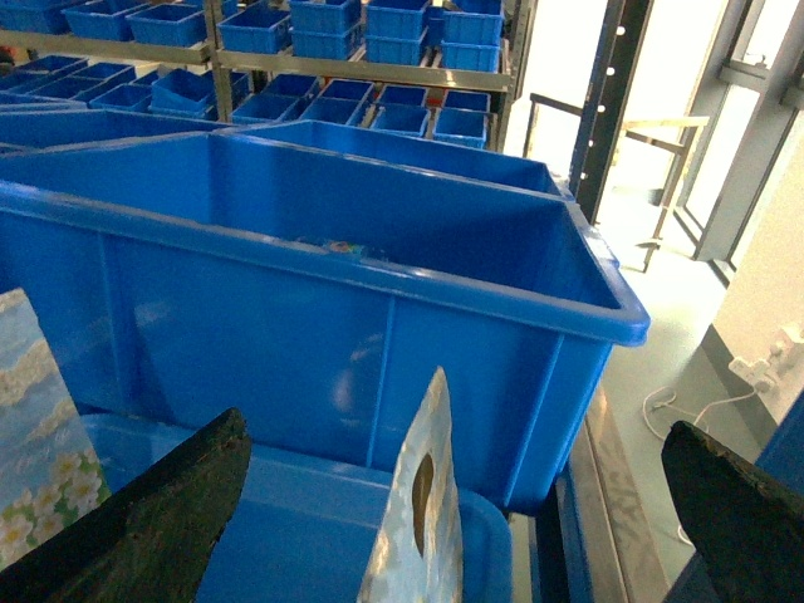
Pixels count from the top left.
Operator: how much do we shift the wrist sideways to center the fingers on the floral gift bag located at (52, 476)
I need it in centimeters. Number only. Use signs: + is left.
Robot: 20.4
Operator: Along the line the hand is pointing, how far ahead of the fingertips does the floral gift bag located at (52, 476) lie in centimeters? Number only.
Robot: 10.8
